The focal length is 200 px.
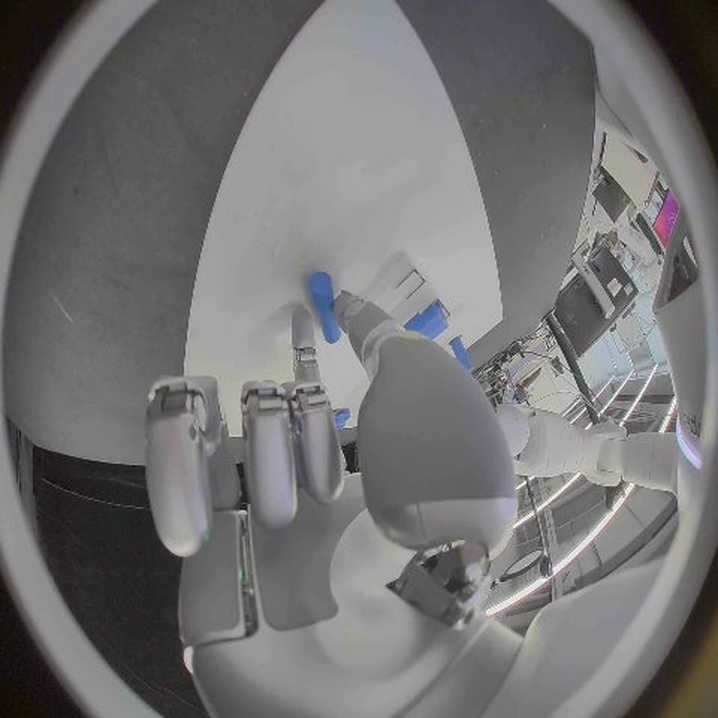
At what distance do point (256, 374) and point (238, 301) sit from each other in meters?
0.077

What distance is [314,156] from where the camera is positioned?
0.233 ft

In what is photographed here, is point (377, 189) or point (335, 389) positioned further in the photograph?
point (335, 389)

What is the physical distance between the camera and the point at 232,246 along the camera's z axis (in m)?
0.087

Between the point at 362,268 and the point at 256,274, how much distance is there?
6.7cm

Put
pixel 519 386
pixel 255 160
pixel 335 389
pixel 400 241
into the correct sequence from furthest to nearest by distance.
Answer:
pixel 519 386
pixel 335 389
pixel 400 241
pixel 255 160

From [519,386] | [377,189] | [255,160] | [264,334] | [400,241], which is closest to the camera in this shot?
[255,160]

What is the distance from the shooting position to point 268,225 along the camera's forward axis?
87 millimetres

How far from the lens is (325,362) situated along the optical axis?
203mm

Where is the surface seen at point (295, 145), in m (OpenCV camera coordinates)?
(-0.024, -0.072, 0.065)

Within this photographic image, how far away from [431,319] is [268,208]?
0.447 feet

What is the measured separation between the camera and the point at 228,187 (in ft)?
0.219

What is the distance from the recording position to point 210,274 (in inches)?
3.62

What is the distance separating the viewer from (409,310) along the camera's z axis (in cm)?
17.8

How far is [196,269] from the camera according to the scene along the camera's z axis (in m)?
0.091

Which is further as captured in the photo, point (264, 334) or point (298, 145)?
point (264, 334)

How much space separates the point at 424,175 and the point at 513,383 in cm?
102.8

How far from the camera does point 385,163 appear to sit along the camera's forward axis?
8.2cm

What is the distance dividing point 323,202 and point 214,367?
0.135 m

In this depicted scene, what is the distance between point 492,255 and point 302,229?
0.180 m

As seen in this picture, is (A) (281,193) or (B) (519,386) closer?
(A) (281,193)

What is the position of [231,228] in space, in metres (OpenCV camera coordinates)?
(-0.059, -0.051, 0.080)

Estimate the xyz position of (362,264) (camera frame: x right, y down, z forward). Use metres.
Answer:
(0.007, -0.049, 0.126)
